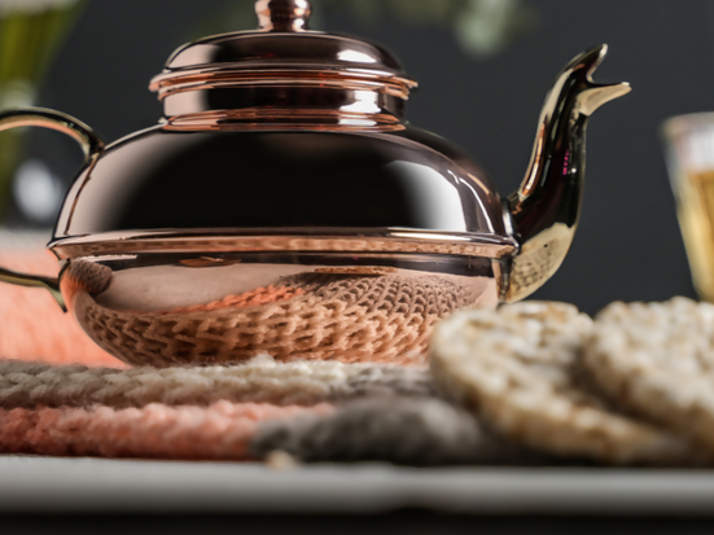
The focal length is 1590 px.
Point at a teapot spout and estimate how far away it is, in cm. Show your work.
Pixel: (555, 176)
Endpoints: (516, 301), (591, 49)
Size in the image = √((591 − 516)² + (301 − 49)²) = 263 px
Physical size ≈ 10.4 cm
Distance from the camera = focal length × physical size ÷ size in the image = 1590 × 10.4 ÷ 263 = 62.9 cm
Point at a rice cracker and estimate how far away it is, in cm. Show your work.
Pixel: (542, 385)
Endpoints: (441, 323), (695, 463)
Size in the image = √((695 − 441)² + (463 − 323)²) = 290 px
Physical size ≈ 8.2 cm
Distance from the camera = focal length × physical size ÷ size in the image = 1590 × 8.2 ÷ 290 = 45.0 cm
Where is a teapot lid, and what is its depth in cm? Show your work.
Pixel: (281, 69)
Endpoints: (152, 79), (401, 69)
Size in the image = √((401 − 152)² + (79 − 69)²) = 249 px
Physical size ≈ 9.3 cm
Distance from the camera = focal length × physical size ÷ size in the image = 1590 × 9.3 ÷ 249 = 59.4 cm
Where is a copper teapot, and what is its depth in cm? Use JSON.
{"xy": [289, 204], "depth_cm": 54.9}
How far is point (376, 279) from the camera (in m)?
0.556
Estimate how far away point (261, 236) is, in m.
0.545
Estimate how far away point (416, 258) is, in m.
0.562
